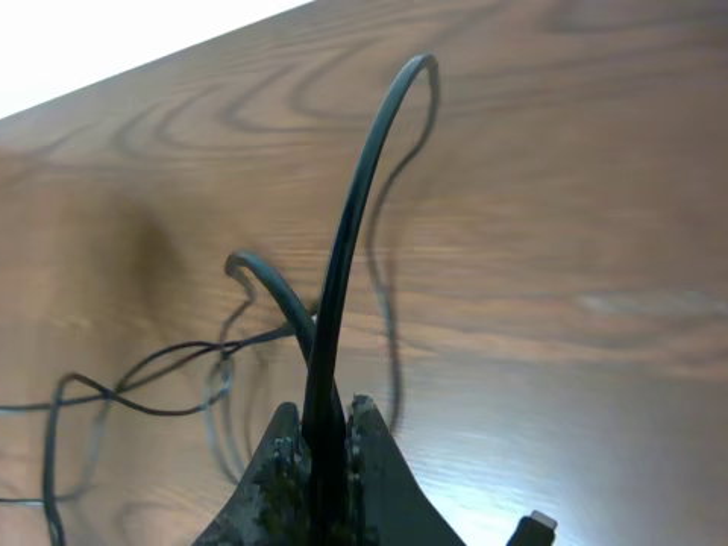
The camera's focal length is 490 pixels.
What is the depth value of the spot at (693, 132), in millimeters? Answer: The depth is 339 mm.
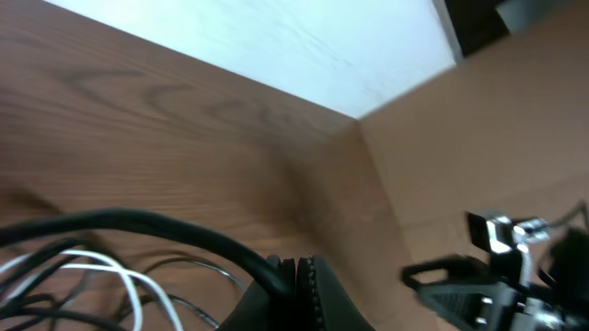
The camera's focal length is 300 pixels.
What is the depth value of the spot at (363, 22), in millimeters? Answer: The depth is 577 mm.
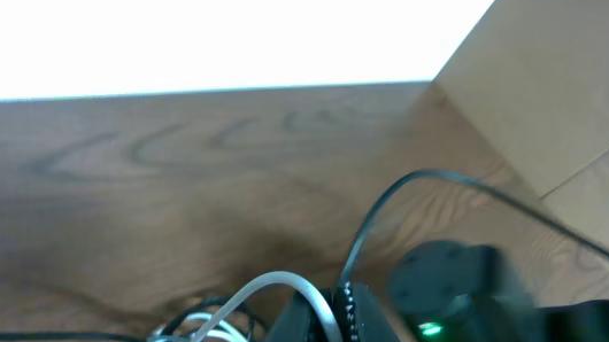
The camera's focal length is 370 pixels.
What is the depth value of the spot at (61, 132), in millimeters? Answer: The depth is 436 mm.
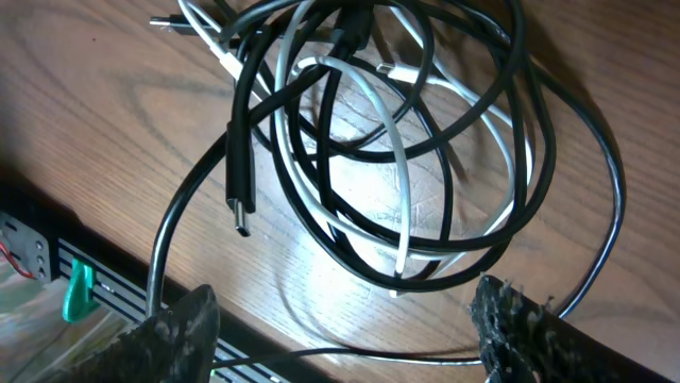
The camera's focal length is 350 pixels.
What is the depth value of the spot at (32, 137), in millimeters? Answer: The depth is 309 mm.
